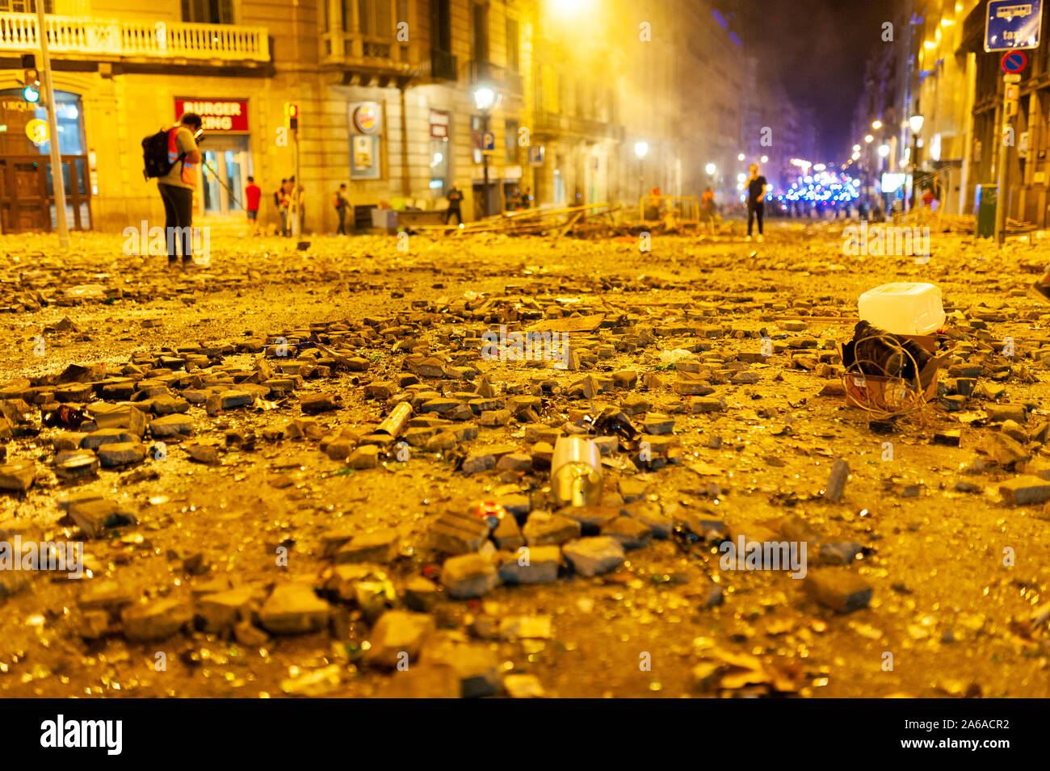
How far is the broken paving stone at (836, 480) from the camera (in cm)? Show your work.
Opposite edges: (843, 458), (830, 502)
Physical size: about 19.5 cm
Size in the image = sqrt((843 - 830)^2 + (502 - 458)^2) = 46 px
Focal length: about 880 px
Distance = focal length * physical size / size in the image = 880 * 19.5 / 46 = 373.0 cm
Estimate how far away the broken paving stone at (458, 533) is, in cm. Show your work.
Opposite edges: (427, 532), (489, 532)
Physical size: about 22.0 cm
Size in the image = 489 - 427 = 62 px
Distance = focal length * physical size / size in the image = 880 * 22.0 / 62 = 312.3 cm
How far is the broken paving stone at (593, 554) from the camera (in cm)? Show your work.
Opposite edges: (562, 552), (624, 552)
Physical size: about 21.7 cm
Size in the image = 624 - 562 = 62 px
Distance = focal length * physical size / size in the image = 880 * 21.7 / 62 = 308.0 cm
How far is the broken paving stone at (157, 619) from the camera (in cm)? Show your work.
Opposite edges: (122, 629), (193, 611)
Physical size: about 22.1 cm
Size in the image = sqrt((193 - 122)^2 + (629 - 611)^2) = 73 px
Distance = focal length * physical size / size in the image = 880 * 22.1 / 73 = 266.4 cm
